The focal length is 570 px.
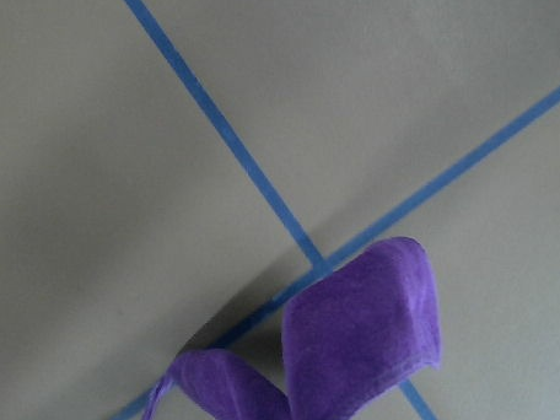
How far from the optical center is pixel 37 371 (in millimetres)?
405

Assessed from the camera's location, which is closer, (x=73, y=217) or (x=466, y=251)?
(x=73, y=217)

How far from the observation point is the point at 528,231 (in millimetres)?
440

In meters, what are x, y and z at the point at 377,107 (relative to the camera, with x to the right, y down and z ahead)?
(0.071, -0.075, 0.416)

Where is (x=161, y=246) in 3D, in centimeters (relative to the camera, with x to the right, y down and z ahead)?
(-8.5, 2.6, 40.7)

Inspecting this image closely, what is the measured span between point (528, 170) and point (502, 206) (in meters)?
0.034

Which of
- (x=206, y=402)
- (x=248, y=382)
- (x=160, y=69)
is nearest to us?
(x=248, y=382)

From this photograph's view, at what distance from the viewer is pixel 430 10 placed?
413 millimetres

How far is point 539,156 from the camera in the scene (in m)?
0.435

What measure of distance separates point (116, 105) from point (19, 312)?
0.161 meters

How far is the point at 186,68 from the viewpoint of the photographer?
39.6 cm

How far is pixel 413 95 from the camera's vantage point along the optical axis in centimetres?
41.8

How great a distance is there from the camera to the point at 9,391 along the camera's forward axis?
404mm

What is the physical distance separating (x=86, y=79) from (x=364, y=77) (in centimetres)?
19.6

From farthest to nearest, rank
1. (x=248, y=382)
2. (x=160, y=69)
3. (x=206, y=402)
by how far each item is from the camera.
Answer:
(x=160, y=69)
(x=206, y=402)
(x=248, y=382)

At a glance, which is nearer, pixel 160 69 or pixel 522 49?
pixel 160 69

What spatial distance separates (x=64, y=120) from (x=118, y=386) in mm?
194

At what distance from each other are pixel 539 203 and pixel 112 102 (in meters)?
0.327

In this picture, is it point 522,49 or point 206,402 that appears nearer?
point 206,402

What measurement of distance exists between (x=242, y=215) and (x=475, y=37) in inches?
8.52

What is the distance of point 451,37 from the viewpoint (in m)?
0.417

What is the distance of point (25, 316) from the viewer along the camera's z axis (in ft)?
1.313

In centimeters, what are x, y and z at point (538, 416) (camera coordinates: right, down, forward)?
(20.7, 16.5, 45.7)
